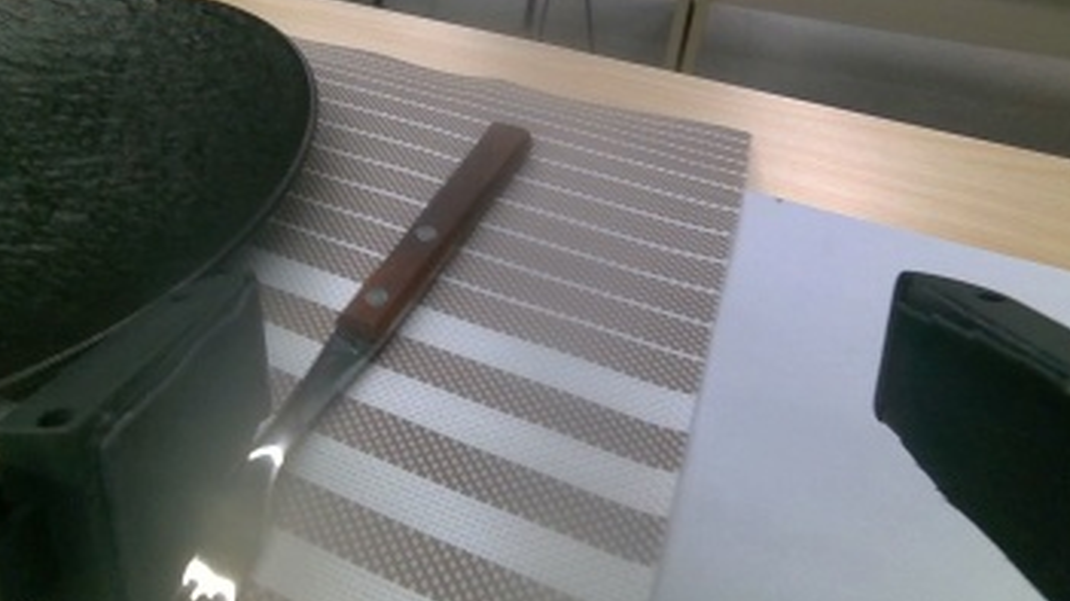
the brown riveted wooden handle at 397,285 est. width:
1.5 cm.
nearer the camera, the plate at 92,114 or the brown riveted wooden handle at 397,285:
The brown riveted wooden handle.
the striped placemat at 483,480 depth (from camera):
14.9 cm.
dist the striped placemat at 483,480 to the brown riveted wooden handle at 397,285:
5.9 cm.
